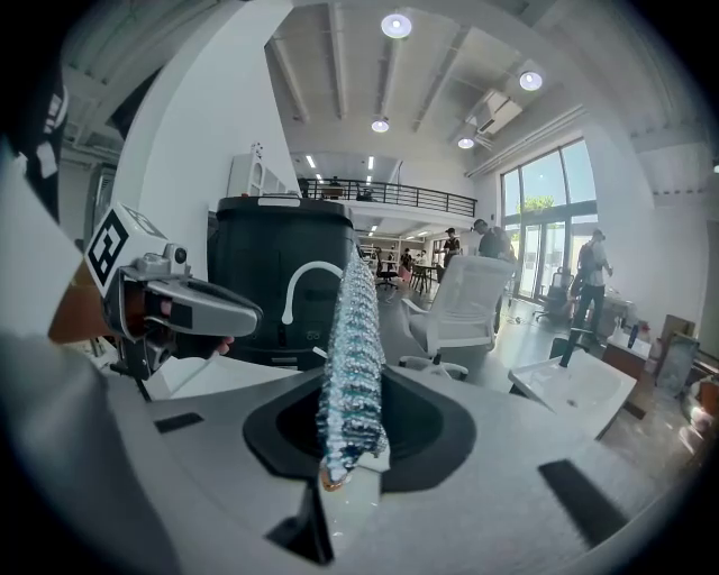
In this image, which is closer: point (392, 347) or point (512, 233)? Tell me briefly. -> Closer: point (392, 347)
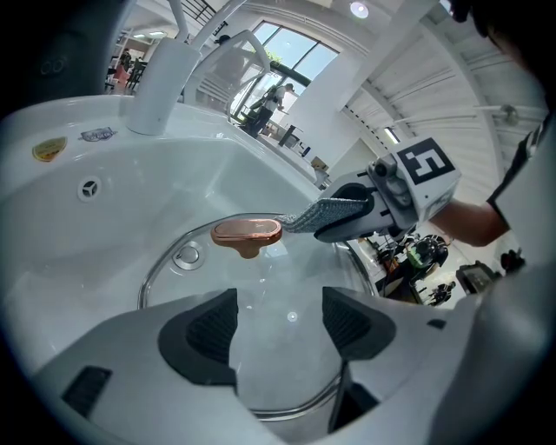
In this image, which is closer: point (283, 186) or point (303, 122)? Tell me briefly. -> Closer: point (283, 186)
